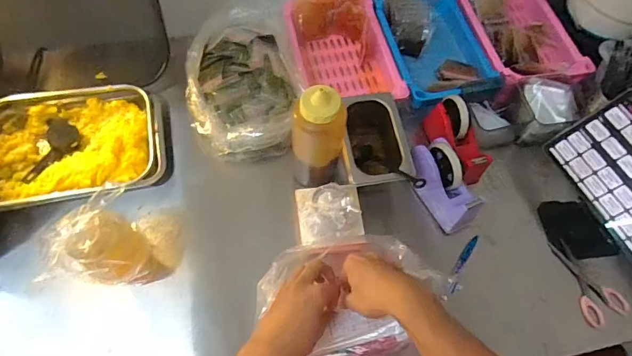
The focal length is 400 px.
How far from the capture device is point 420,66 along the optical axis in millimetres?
865

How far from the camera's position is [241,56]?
2.544 feet

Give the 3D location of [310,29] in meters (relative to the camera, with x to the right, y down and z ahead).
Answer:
(-0.011, -0.313, 0.849)

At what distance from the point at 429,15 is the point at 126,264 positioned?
0.762m

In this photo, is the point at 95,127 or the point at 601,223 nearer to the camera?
the point at 601,223

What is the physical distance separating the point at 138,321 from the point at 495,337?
0.668 meters

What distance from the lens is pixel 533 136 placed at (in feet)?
2.465

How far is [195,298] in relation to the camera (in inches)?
27.64

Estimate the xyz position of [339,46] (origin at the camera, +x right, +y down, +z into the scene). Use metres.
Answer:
(0.050, -0.278, 0.854)

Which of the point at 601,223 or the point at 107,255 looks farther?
the point at 601,223

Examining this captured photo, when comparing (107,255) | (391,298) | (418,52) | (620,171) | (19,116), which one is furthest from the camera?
(418,52)

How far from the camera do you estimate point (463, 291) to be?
86.0 centimetres

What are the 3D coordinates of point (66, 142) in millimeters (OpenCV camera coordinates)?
(-452, -65, 730)

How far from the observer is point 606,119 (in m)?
0.672

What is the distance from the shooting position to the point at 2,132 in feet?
2.329

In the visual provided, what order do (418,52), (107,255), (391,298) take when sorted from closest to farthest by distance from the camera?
(391,298) < (107,255) < (418,52)

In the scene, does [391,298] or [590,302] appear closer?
[391,298]

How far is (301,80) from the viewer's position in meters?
0.763

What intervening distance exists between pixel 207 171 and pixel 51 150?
276 mm

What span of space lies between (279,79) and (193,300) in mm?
426

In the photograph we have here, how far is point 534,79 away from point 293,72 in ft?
1.499

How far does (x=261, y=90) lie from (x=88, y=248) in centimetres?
40.4

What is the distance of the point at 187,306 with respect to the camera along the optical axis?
27.25 inches
